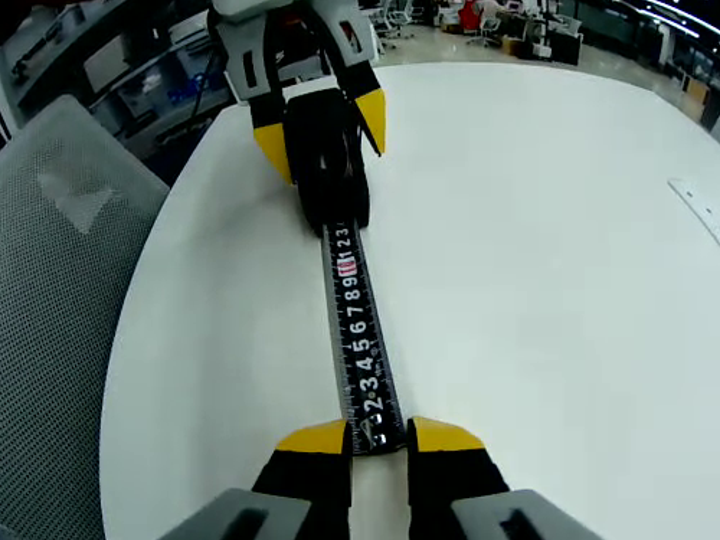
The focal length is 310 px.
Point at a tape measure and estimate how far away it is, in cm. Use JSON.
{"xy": [372, 412], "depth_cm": 12.4}
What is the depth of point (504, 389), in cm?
13.4
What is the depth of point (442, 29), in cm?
412.8
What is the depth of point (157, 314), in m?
0.181
